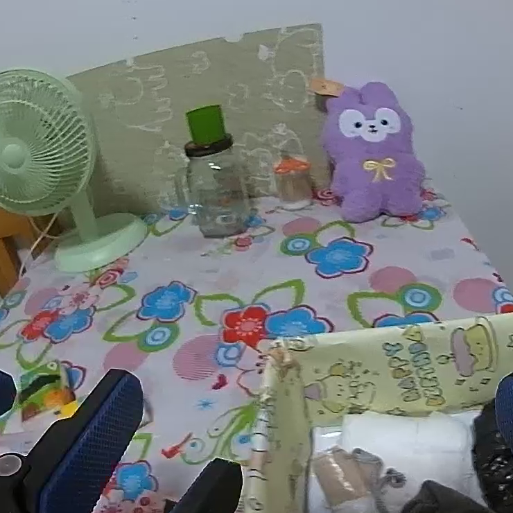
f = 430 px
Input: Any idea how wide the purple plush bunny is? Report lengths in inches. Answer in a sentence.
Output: In reality, the purple plush bunny is 4.7 inches wide.
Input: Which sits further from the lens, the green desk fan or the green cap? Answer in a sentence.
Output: Of the two, the green cap and the green desk fan, the farther is the green cap.
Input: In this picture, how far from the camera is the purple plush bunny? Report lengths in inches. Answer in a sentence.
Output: The range from the camera to the purple plush bunny is 23.1 inches.
